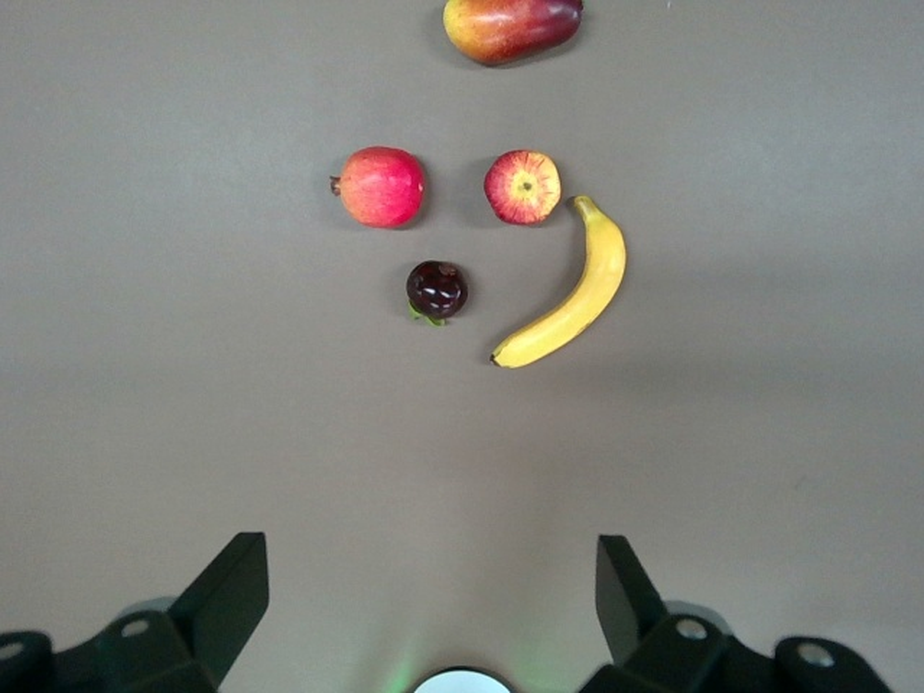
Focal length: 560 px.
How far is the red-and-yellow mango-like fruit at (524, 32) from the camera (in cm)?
50.4
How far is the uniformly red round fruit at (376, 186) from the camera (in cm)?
53.6
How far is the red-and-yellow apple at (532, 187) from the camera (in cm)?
50.8
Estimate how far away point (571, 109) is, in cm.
54.8
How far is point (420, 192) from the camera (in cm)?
52.7
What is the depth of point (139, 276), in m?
0.600
